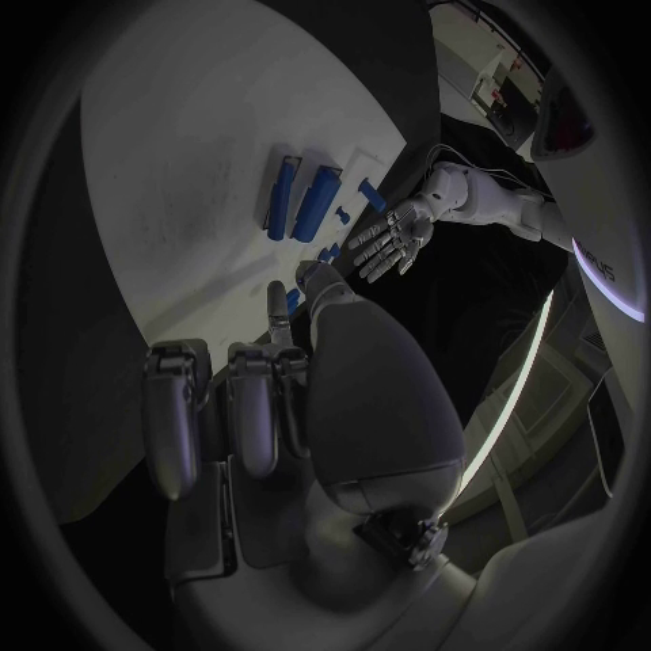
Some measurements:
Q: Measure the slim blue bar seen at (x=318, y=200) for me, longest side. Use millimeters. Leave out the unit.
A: 64
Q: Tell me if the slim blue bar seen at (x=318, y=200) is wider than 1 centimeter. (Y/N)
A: Y.
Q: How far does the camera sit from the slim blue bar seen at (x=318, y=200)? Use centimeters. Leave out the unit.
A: 15.6
